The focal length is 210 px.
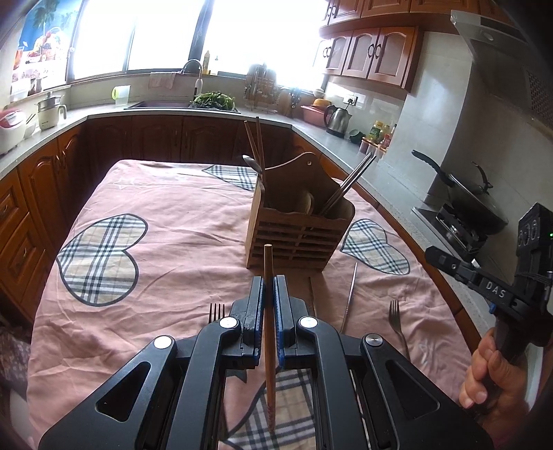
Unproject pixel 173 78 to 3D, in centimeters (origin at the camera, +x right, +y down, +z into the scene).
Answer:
(-75.4, -120.9, 131.2)

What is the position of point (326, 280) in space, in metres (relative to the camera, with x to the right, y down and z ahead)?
(0.106, 0.094, 0.357)

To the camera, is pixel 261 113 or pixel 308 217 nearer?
pixel 308 217

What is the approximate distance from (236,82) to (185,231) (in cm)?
165.9

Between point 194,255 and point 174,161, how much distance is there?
3.910 ft

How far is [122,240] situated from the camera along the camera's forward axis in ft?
1.02

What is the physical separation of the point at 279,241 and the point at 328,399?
27.8cm

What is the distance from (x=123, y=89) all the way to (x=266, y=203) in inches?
65.43

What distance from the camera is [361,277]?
38.0cm

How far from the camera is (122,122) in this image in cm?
100.1

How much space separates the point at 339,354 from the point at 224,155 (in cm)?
144.4

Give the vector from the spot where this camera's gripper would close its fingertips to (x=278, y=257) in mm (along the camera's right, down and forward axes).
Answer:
(20, 13, 208)

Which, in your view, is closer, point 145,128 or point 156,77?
point 145,128

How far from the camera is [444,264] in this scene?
151mm

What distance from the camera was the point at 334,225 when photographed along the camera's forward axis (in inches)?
12.21

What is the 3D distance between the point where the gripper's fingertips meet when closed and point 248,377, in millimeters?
159

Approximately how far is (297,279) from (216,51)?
2029mm

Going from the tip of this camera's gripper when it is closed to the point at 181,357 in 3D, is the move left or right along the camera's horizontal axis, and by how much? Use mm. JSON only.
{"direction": "left", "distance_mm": 28}

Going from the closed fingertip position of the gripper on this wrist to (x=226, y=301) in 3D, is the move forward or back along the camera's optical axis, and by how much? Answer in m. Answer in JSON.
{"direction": "forward", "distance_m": 0.152}

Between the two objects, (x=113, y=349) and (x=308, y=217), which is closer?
(x=113, y=349)

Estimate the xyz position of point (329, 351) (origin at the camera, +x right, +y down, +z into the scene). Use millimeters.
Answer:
(21, 41, 59)

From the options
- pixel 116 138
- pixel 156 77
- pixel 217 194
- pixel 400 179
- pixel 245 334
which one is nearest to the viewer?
pixel 245 334

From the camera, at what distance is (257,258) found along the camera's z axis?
13.14 inches

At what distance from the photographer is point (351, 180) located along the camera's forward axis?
32.3cm

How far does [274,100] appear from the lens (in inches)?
59.78

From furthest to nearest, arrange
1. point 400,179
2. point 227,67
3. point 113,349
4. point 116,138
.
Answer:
point 227,67 > point 116,138 > point 400,179 > point 113,349

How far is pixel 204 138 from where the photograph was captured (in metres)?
1.25
